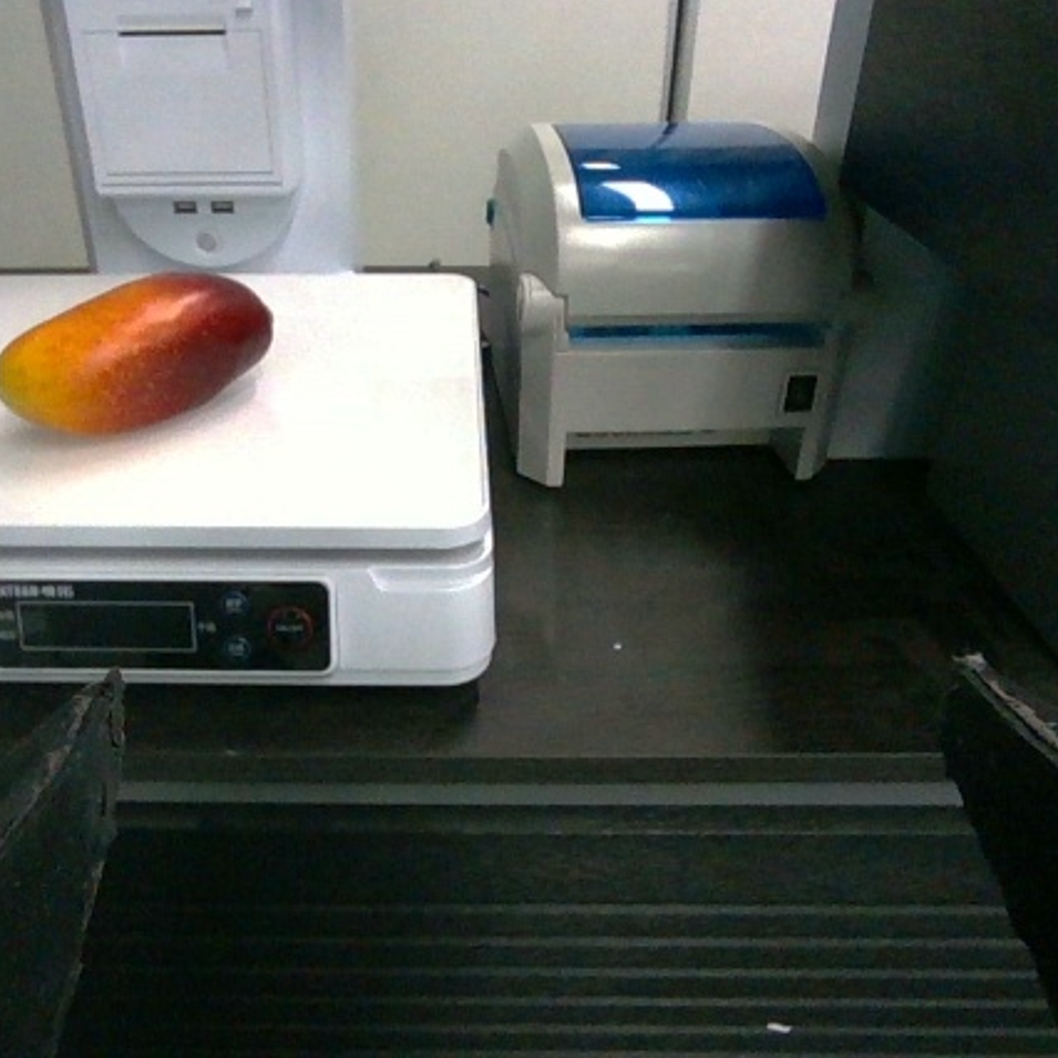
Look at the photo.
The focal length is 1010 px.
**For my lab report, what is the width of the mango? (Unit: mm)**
56 mm

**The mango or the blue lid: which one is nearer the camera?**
The mango

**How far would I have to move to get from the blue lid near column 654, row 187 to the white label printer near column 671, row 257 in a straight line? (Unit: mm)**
37 mm

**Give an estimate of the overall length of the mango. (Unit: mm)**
112 mm

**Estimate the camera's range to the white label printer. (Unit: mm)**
497 mm

